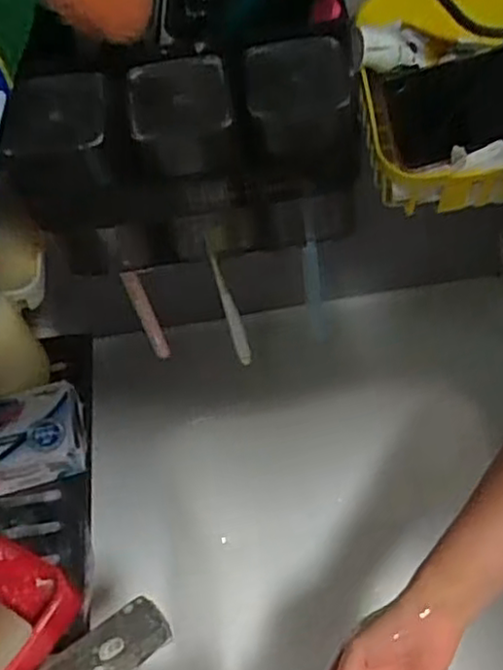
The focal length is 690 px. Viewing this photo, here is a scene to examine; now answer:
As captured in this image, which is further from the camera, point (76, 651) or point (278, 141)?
point (278, 141)

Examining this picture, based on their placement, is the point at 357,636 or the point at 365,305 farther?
the point at 365,305

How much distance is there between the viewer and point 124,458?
2.211 ft

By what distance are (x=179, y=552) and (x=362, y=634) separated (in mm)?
259

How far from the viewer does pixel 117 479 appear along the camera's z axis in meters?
0.67

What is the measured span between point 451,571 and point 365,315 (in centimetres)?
32.9

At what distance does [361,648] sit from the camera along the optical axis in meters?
0.46

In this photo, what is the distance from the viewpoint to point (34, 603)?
43.0 centimetres

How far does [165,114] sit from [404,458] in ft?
1.36

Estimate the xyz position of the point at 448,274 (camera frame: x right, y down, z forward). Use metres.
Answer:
(0.215, -0.065, 0.751)

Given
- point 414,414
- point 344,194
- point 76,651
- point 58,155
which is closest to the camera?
point 76,651

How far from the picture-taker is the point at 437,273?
75.1 centimetres

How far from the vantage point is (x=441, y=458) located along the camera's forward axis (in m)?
0.69

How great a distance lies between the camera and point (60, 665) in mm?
373

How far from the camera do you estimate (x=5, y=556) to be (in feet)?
1.47

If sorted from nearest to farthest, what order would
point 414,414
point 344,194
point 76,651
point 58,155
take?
1. point 76,651
2. point 58,155
3. point 344,194
4. point 414,414

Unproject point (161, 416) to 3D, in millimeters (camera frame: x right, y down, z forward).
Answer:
(-89, 83, 693)

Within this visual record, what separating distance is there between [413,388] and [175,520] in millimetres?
275

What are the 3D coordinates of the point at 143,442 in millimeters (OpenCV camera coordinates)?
(-105, 107, 681)

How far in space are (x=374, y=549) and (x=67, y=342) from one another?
36.3 centimetres

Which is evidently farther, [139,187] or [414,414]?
[414,414]

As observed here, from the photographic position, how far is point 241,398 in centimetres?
70.3

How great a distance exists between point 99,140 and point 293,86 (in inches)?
4.72
